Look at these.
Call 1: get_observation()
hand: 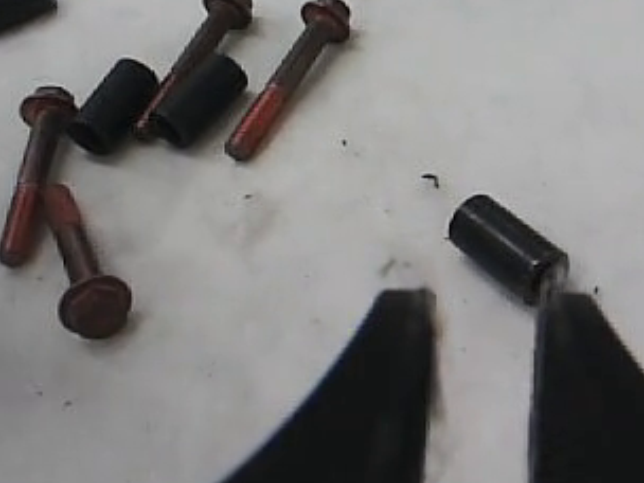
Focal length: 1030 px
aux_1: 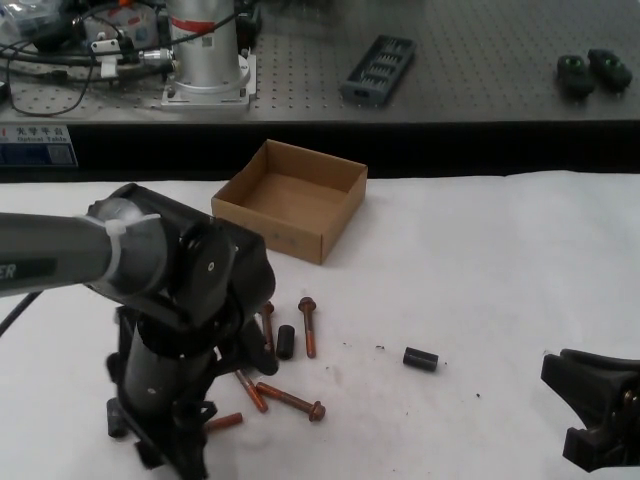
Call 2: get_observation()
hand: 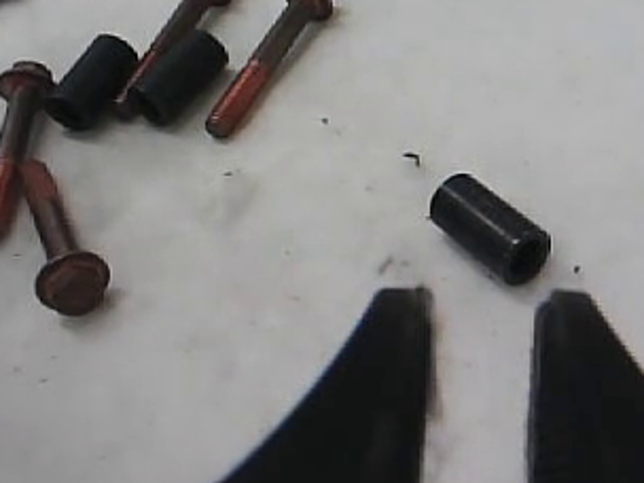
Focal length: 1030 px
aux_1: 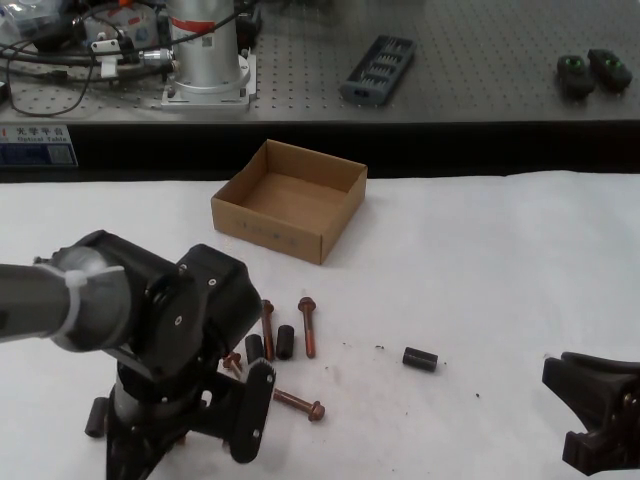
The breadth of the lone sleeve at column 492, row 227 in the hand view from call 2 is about 1.8 cm.
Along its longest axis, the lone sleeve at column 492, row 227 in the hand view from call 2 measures 3.8 cm.
